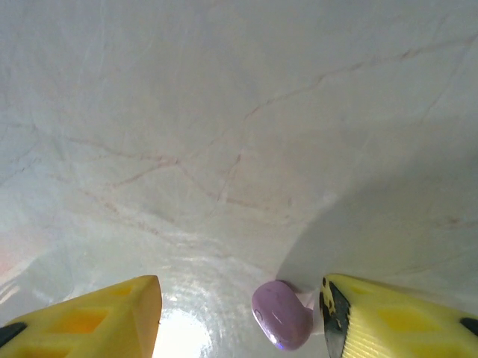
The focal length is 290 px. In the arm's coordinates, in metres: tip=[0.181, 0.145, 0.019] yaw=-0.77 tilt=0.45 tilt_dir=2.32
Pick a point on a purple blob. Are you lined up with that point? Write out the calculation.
Purple blob: pixel (284, 320)
Spot straight below the gripper: (255, 265)
Error right in the picture ≈ 0.015 m
Error up in the picture ≈ -0.007 m
Picture right, in the arm's axes = (cos(yaw), sin(yaw)) = (cos(-0.77), sin(-0.77)) = (0.718, -0.696)
Picture up, in the arm's axes = (-sin(yaw), cos(yaw)) = (0.696, 0.718)
Move = error right · picture right + error up · picture up = 0.015 · (0.718, -0.696) + (-0.007) · (0.696, 0.718) = (0.006, -0.015) m
New position = tip + move = (0.181, 0.145) + (0.006, -0.015) = (0.187, 0.130) m
Distance to move = √(0.006² + (-0.015)²) = 0.016 m
Lined up (within 0.02 m)? 0.016 < 0.02, so yes
